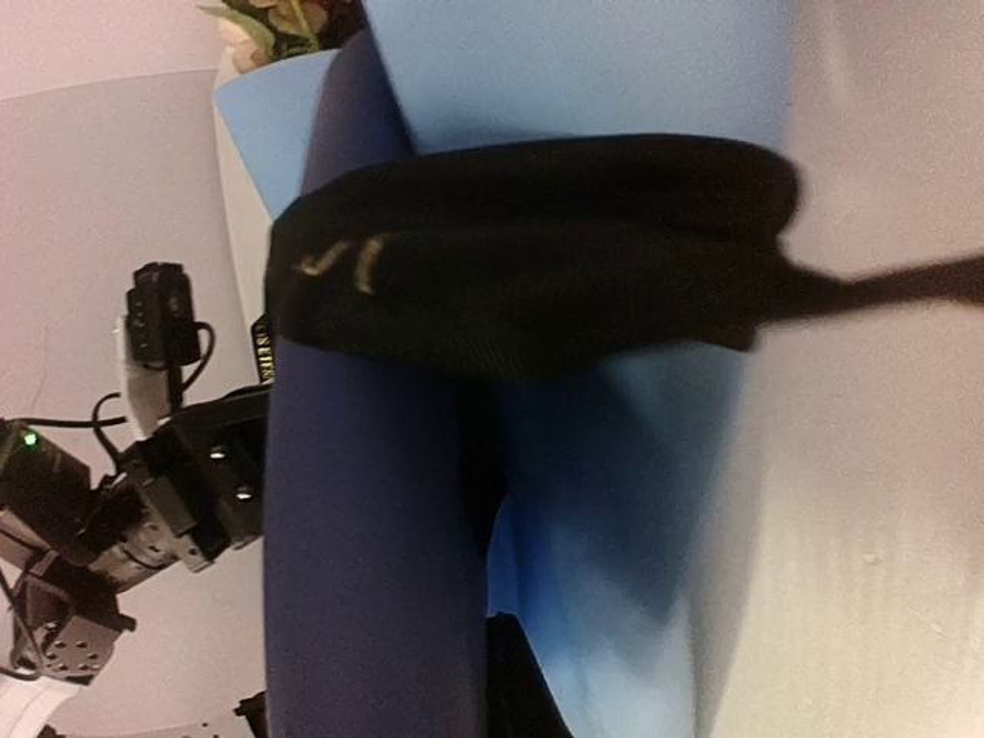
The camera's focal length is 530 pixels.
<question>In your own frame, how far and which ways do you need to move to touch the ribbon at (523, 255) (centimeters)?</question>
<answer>The ribbon at (523, 255) is 0.5 cm to the right, 6.5 cm up and 2.8 cm forward.</answer>
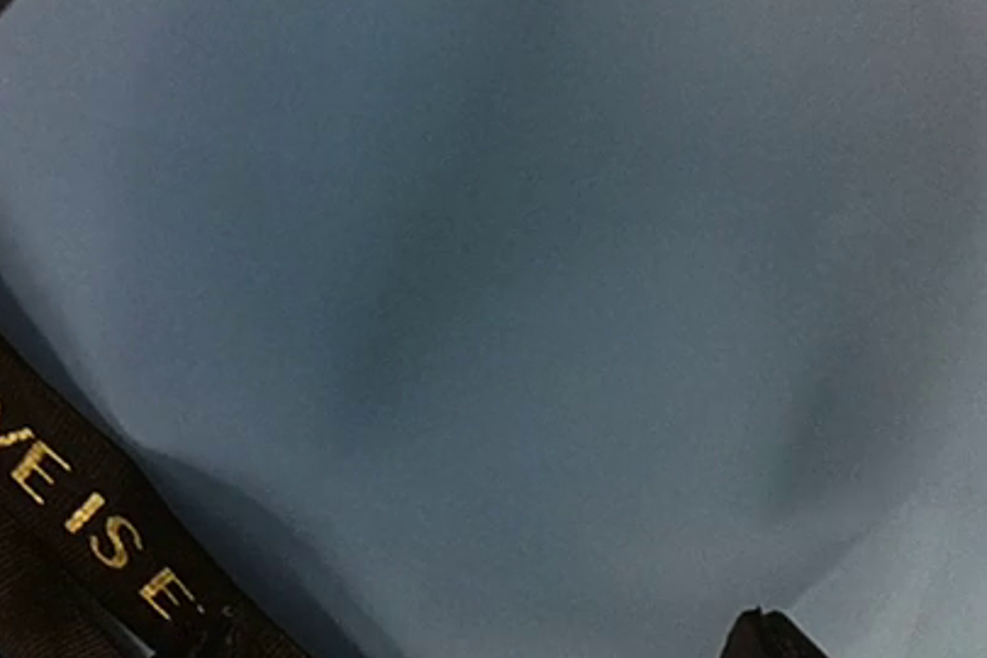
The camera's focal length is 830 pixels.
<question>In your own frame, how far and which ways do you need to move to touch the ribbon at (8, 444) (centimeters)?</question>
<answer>The ribbon at (8, 444) is 7.7 cm to the left, 0.9 cm up and 2.4 cm forward.</answer>
